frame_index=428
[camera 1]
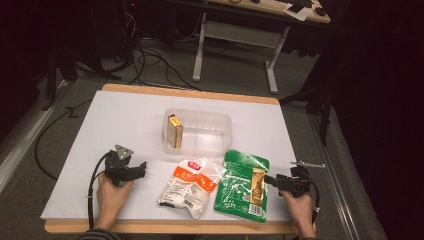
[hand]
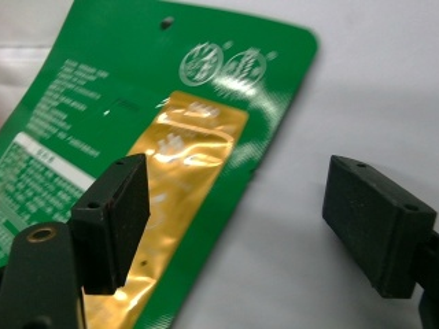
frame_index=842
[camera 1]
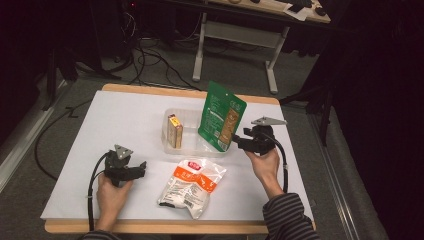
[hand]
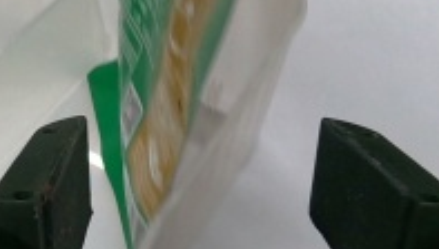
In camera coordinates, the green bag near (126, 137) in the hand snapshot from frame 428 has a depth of 14.0 cm.
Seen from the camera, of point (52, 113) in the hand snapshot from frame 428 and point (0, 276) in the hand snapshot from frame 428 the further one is point (52, 113) in the hand snapshot from frame 428.
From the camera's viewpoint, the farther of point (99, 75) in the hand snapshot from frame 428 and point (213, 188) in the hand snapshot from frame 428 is point (99, 75) in the hand snapshot from frame 428.
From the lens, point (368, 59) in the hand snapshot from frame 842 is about 30.1 cm away.
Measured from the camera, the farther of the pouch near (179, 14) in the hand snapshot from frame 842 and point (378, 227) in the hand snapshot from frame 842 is the pouch near (179, 14) in the hand snapshot from frame 842.
